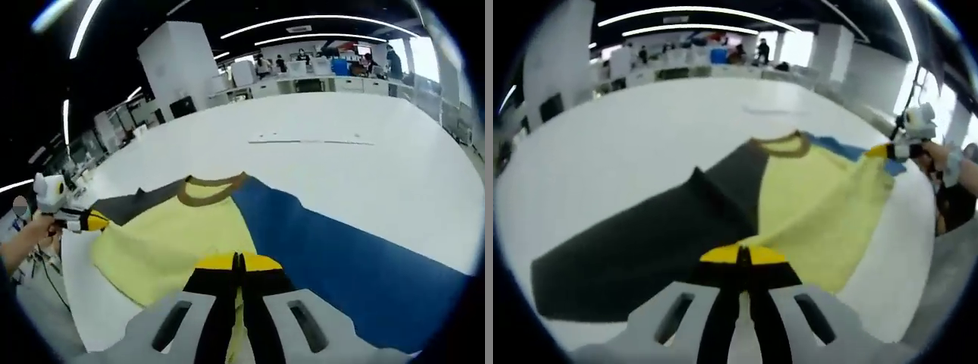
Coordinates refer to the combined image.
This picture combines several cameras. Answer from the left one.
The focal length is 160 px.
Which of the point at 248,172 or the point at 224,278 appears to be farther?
the point at 248,172

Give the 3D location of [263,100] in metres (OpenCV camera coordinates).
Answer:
(0.124, -0.426, 0.749)

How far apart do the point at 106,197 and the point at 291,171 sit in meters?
0.573

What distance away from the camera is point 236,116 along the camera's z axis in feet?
2.043

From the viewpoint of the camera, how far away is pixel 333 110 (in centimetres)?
41.5

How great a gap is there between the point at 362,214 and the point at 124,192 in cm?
54.3

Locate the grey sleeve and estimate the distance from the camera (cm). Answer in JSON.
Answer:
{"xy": [130, 205], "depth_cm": 31.3}

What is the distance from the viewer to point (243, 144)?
0.380 metres

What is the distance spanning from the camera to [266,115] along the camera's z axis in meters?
0.525

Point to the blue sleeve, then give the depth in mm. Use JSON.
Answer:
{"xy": [341, 257], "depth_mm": 119}

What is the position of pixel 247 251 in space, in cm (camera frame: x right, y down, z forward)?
(0.8, 7.3, 15.9)

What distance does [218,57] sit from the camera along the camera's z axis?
4.856 meters

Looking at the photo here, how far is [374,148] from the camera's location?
0.226m

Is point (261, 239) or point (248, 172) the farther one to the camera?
point (248, 172)

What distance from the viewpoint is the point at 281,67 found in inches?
183.66

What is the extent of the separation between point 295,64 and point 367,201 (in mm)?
2176

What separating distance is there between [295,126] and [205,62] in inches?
120.69

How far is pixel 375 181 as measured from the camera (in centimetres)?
17.2

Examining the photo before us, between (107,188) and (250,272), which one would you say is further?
(107,188)

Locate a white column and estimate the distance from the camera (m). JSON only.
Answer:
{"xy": [177, 65], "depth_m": 2.046}

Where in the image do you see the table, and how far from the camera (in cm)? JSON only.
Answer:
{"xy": [364, 174], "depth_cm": 18.9}
